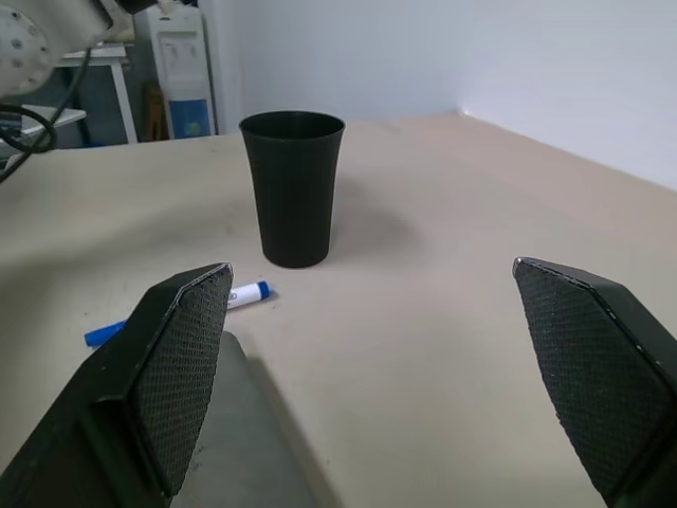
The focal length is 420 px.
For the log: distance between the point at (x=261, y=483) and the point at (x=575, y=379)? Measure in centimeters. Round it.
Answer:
~15 centimeters
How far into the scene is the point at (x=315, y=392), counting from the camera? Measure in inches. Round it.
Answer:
I'd estimate 10 inches.
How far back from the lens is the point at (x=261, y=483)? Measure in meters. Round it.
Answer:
Around 0.18 meters.
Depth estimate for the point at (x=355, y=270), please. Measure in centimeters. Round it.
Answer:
36 centimeters or so.
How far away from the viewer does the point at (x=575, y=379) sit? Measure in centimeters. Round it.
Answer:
Its depth is about 8 centimeters.
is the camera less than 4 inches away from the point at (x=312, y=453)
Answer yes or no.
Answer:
no
